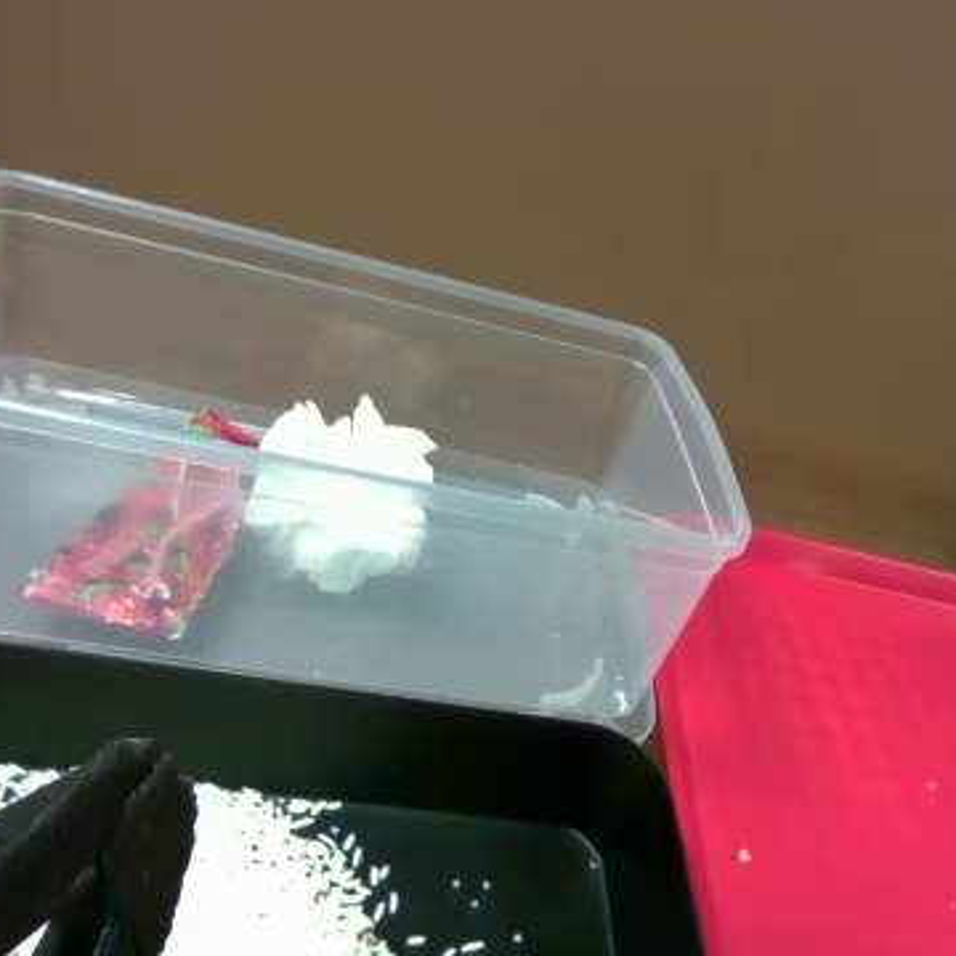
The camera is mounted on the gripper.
Q: What's nearer the fingertips, the black tray at [516, 800] or the red tray at [872, 675]?
A: The black tray
